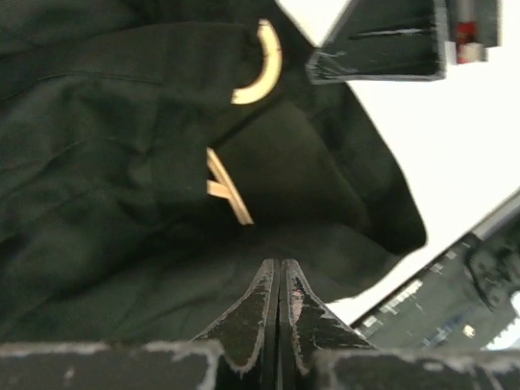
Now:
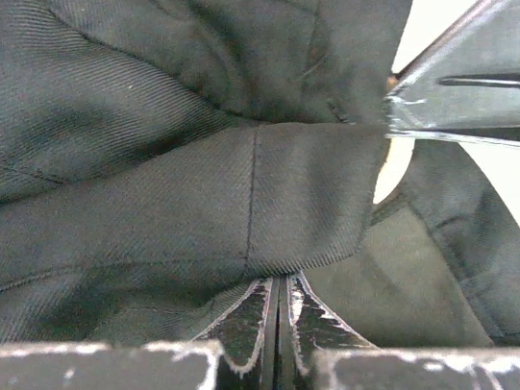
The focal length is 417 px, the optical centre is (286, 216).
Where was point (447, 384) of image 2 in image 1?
on the gripper
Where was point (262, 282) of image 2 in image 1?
on the gripper
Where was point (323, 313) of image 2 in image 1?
on the gripper
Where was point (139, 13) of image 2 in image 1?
out of view
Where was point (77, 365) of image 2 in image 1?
on the gripper
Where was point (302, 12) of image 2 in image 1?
out of view
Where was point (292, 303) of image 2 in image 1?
on the gripper
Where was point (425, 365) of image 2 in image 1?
on the gripper
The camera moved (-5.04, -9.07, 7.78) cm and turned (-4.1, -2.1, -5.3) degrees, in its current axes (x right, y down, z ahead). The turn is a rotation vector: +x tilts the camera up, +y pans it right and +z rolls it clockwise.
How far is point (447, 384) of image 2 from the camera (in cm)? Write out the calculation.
Match in image 1: it moves with the camera, so can't triangulate
Depth ~ 3.1 cm
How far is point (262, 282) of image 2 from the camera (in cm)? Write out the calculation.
Match in image 1: it moves with the camera, so can't triangulate
Depth ~ 11.7 cm
